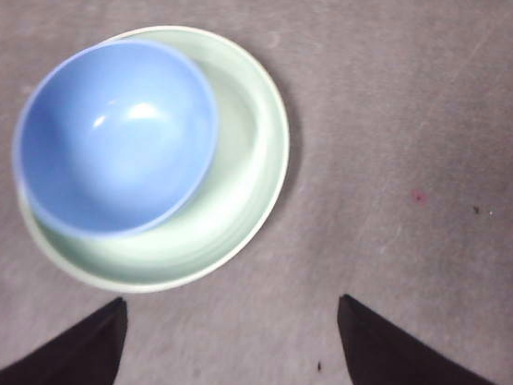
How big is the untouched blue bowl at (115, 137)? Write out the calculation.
True span: about 13.7 cm
Edges: (14, 143), (216, 133)
Span in the image = sqrt((216 - 14)^2 + (143 - 133)^2) = 202 px
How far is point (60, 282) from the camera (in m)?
0.312
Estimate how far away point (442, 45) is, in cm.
32.2
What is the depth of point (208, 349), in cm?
28.5
